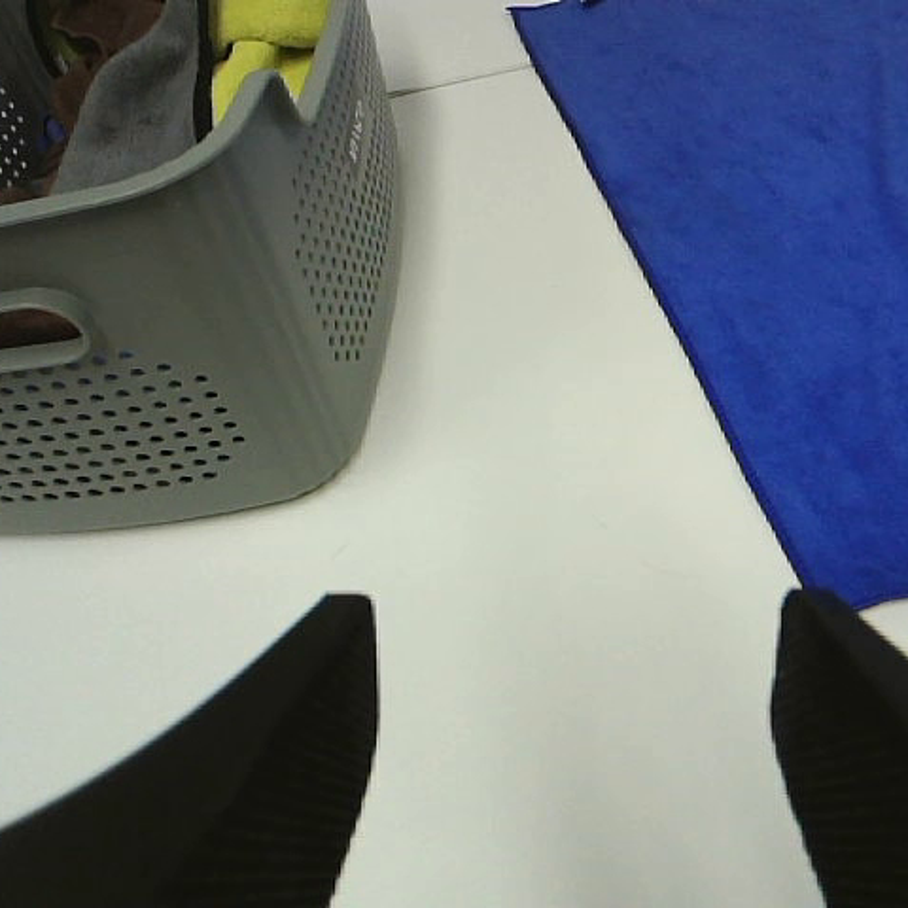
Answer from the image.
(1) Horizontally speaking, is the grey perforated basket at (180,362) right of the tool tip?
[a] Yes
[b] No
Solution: [b] No
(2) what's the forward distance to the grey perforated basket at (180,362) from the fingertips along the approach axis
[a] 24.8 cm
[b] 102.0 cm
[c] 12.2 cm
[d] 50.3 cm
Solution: [a] 24.8 cm
